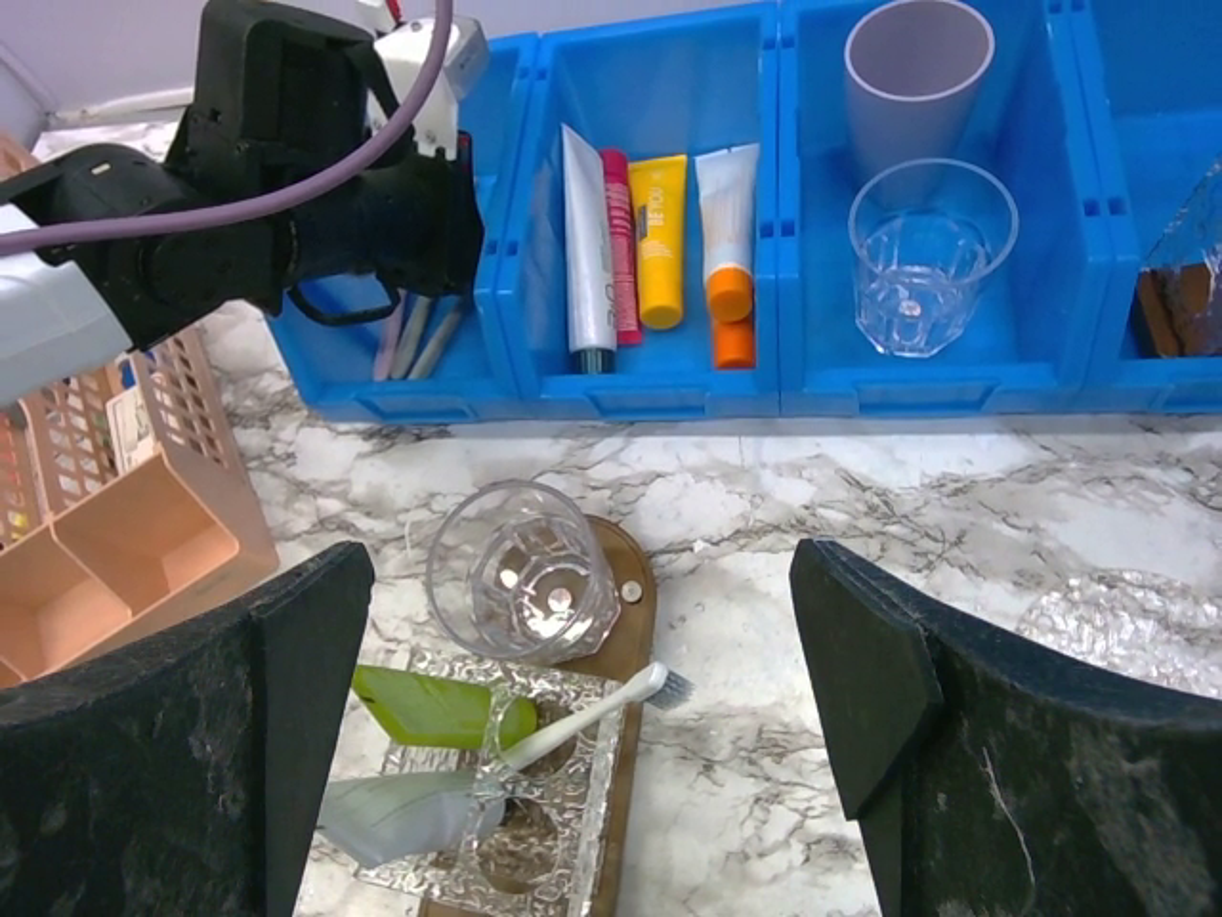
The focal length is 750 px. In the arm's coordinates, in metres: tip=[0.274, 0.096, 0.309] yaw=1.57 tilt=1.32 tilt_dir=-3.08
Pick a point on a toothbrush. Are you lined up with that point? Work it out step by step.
Toothbrush: pixel (659, 686)
Going straight down, the gripper lands at: (726, 715)
Offset right in the image ≈ -0.008 m
Offset up in the image ≈ -0.007 m, after correcting for the viewing angle (in raw pixels, the point is above the landing spot)
Image right, in the arm's axes = (cos(yaw), sin(yaw)) = (cos(1.57), sin(1.57)) = (0.001, 1.000)
Image up, in the arm's axes = (-sin(yaw), cos(yaw)) = (-1.000, 0.001)
Move = offset right * image right + offset up * image up = -0.008 * (0.001, 1.000) + (-0.007) * (-1.000, 0.001) = (0.007, -0.008) m
Target = tip + move = (0.274, 0.096) + (0.007, -0.008) = (0.281, 0.088) m
Distance to move = sqrt(0.007^2 + (-0.008)^2) = 0.011 m
Lined up (within 0.02 m)? 0.011 < 0.02, so yes
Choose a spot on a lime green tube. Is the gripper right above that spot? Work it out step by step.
Lime green tube: pixel (426, 711)
Going straight down, the gripper lands at: (726, 715)
Offset right in the image ≈ -0.104 m
Offset up in the image ≈ -0.010 m
Image right, in the arm's axes = (cos(yaw), sin(yaw)) = (cos(1.57), sin(1.57)) = (0.001, 1.000)
Image up, in the arm's axes = (-sin(yaw), cos(yaw)) = (-1.000, 0.001)
Move = offset right * image right + offset up * image up = -0.104 * (0.001, 1.000) + (-0.010) * (-1.000, 0.001) = (0.010, -0.104) m
Target = tip + move = (0.274, 0.096) + (0.010, -0.104) = (0.284, -0.008) m
Distance to move = sqrt(0.010^2 + (-0.104)^2) = 0.104 m
Lined up (within 0.02 m)? 0.104 >= 0.02, so no
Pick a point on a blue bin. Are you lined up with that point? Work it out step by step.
Blue bin: pixel (676, 85)
Going straight down, the gripper lands at: (726, 715)
Offset right in the image ≈ 0.005 m, after correcting for the viewing angle (in raw pixels, the point is left of the landing spot)
Offset up in the image ≈ 0.391 m
Image right, in the arm's axes = (cos(yaw), sin(yaw)) = (cos(1.57), sin(1.57)) = (0.001, 1.000)
Image up, in the arm's axes = (-sin(yaw), cos(yaw)) = (-1.000, 0.001)
Move = offset right * image right + offset up * image up = 0.005 * (0.001, 1.000) + 0.391 * (-1.000, 0.001) = (-0.391, 0.005) m
Target = tip + move = (0.274, 0.096) + (-0.391, 0.005) = (-0.117, 0.101) m
Distance to move = sqrt((-0.391)^2 + 0.005^2) = 0.391 m
Lined up (within 0.02 m)? 0.391 >= 0.02, so no
